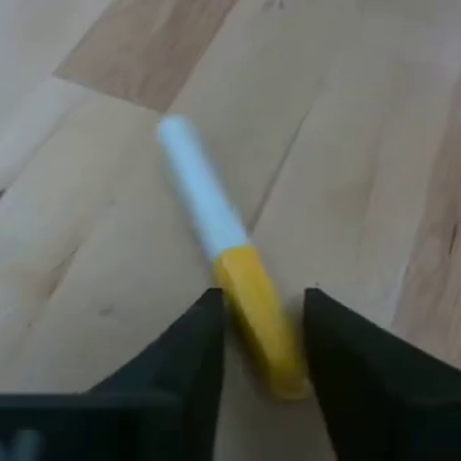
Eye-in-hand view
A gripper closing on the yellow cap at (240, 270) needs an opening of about 1.0 cm.
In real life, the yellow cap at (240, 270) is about 3.7 cm long.
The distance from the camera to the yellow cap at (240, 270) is 9.7 cm.
